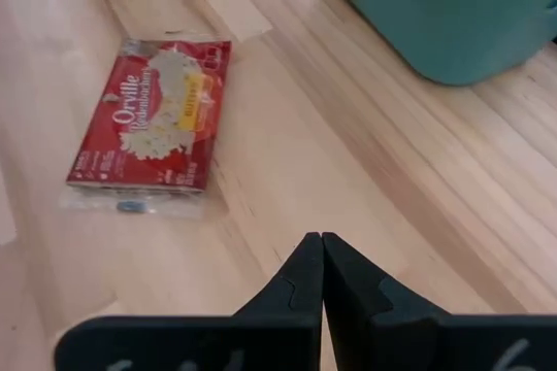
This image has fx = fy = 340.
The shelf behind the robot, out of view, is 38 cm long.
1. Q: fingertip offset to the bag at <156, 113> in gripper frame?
124 millimeters left, 16 millimeters up and 184 millimeters forward in the hand's frame.
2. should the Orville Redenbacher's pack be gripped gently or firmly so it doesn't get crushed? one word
Gently
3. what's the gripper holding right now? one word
Nothing
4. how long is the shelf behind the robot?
The shelf behind the robot is 38 cm long.
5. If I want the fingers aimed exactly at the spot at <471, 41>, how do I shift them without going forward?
Shift it 133 millimeters right and 72 millimeters up.
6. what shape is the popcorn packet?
flat and rectangular
